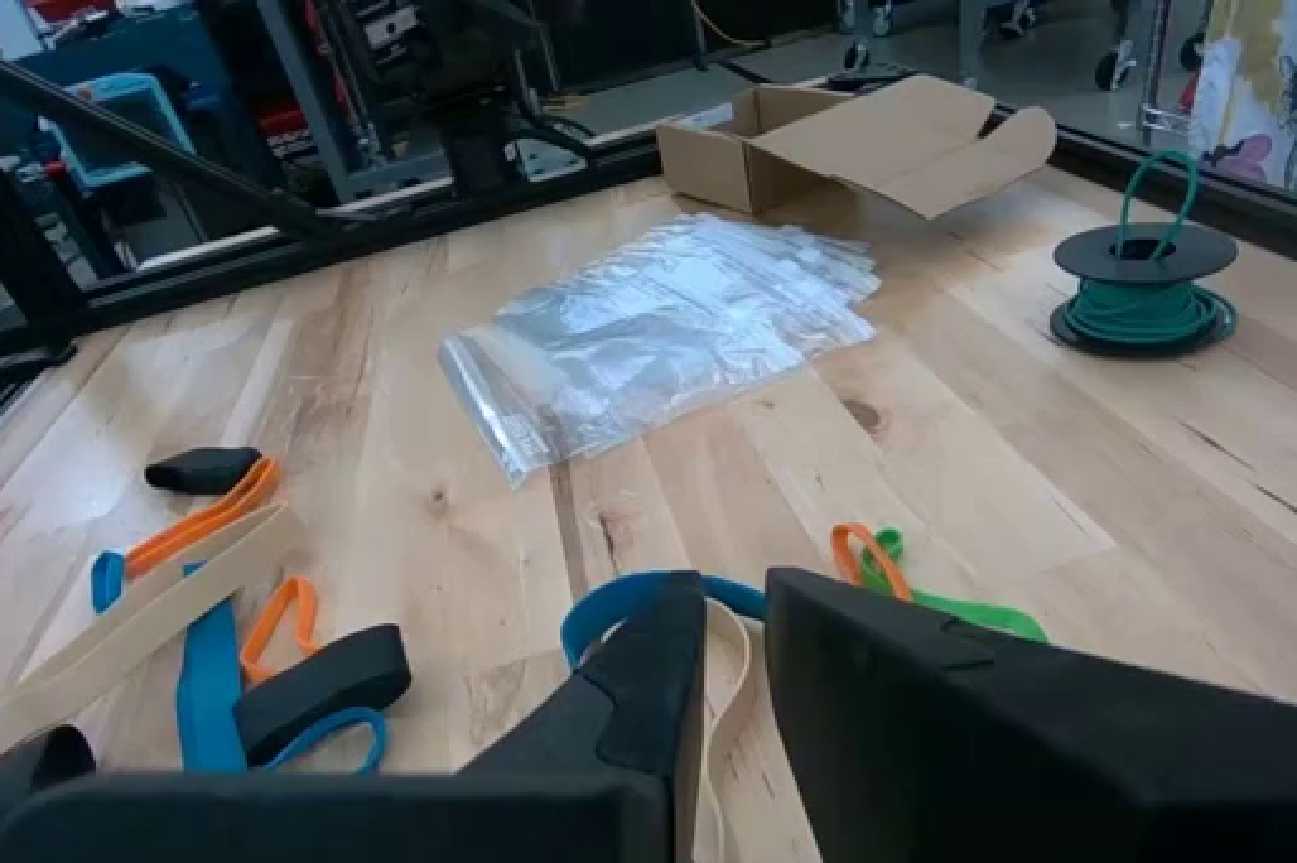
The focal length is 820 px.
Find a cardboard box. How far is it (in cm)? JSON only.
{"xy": [783, 140], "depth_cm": 52.4}
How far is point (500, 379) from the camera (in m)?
0.437
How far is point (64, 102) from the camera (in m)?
0.567
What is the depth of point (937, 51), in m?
3.426
